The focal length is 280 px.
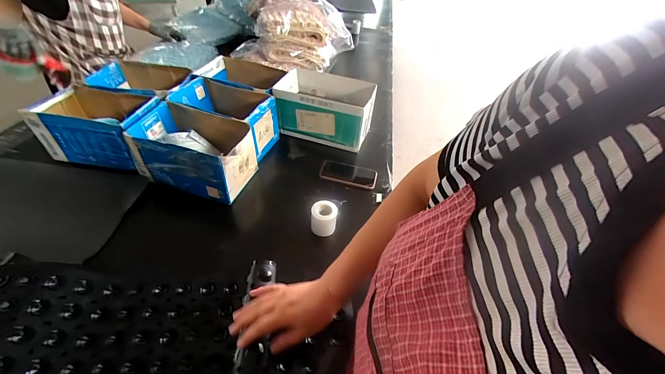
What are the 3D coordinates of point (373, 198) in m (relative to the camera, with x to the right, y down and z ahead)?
(0.116, 0.034, 0.802)

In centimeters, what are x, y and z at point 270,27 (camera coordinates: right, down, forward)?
(-26.7, -68.3, 121.4)

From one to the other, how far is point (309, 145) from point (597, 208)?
2.805 feet

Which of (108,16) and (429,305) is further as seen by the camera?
(108,16)

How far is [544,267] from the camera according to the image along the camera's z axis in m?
0.17

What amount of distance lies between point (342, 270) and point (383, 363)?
20.6cm

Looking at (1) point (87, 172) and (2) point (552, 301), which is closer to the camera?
(2) point (552, 301)

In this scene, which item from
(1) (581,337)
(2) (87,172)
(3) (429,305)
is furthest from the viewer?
(2) (87,172)

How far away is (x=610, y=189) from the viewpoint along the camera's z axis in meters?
0.15

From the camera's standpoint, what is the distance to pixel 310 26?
1242 mm

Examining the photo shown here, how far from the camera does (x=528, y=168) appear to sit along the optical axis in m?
0.20

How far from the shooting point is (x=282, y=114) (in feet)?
3.05

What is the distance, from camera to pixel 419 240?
0.27m

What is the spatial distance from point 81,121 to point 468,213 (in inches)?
36.06

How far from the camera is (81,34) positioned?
1.19 metres

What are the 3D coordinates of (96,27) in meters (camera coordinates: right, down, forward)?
(-1.018, -0.689, 1.222)

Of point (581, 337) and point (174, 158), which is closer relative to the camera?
point (581, 337)

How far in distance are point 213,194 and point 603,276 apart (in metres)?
0.75

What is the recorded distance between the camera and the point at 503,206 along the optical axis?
8.33 inches

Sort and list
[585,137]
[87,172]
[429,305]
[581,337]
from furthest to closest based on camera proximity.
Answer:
[87,172]
[429,305]
[585,137]
[581,337]

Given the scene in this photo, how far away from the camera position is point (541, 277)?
171 mm

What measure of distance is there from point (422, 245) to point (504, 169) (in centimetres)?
9.3

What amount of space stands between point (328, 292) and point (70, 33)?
1522mm
